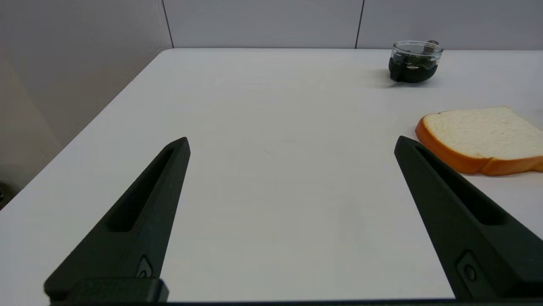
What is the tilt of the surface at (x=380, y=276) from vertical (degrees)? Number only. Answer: 90
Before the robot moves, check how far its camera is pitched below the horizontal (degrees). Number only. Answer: 39
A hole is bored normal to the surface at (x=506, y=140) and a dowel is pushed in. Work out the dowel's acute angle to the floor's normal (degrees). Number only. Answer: 1
